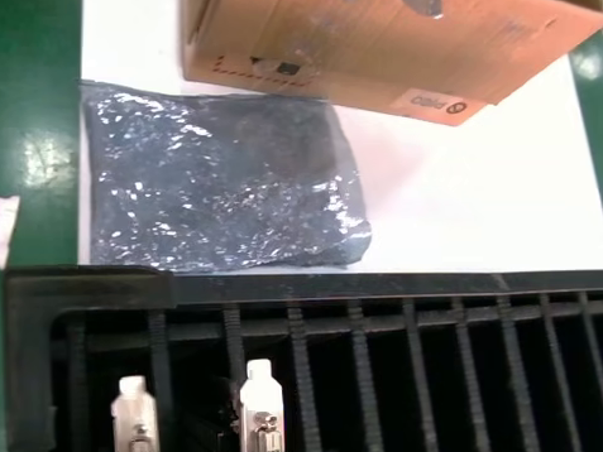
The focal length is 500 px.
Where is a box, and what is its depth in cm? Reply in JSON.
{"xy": [350, 46], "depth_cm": 40.4}
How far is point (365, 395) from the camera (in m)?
0.28
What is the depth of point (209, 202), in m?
0.40
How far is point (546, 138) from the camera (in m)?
0.58
